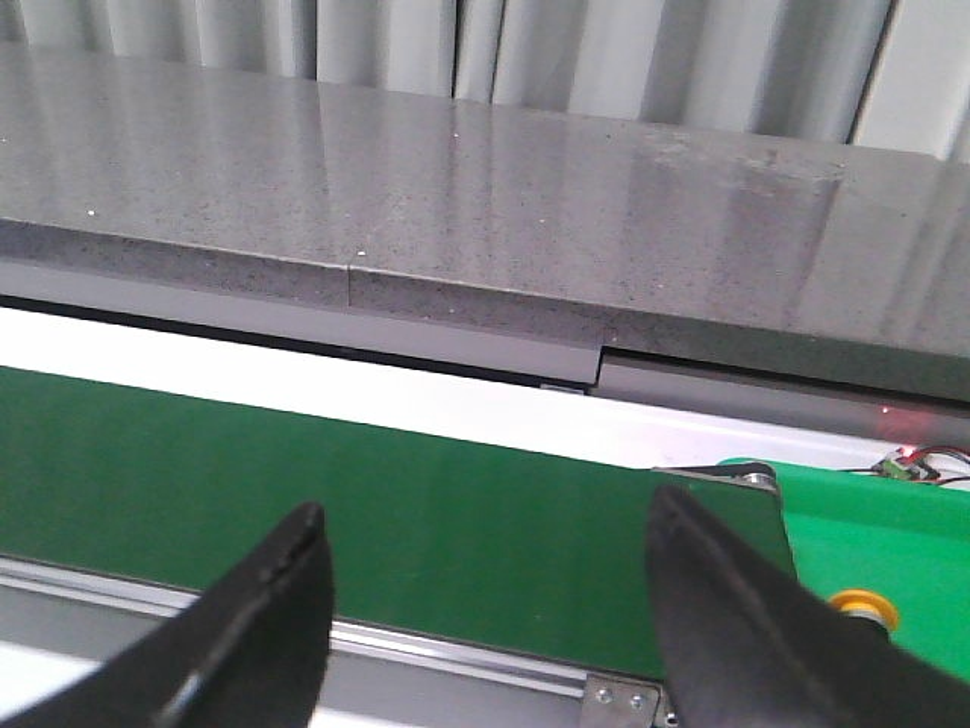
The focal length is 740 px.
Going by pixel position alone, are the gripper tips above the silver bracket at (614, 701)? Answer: yes
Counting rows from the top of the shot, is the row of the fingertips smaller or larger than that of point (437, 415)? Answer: larger
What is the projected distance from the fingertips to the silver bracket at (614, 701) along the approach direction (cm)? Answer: 17.4 cm
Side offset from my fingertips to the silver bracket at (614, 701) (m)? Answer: right by 0.059 m
